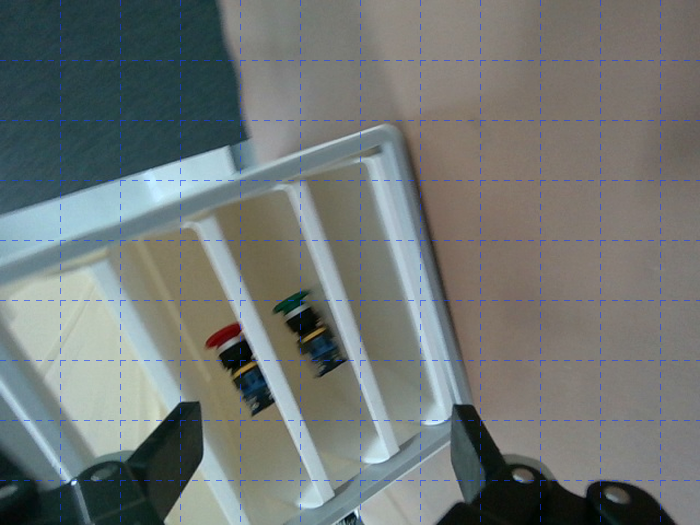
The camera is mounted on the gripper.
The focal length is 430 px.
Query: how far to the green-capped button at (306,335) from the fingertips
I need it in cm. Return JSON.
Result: {"estimate_cm": 22.8}
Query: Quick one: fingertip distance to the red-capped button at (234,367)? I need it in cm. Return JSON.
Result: {"estimate_cm": 21.7}
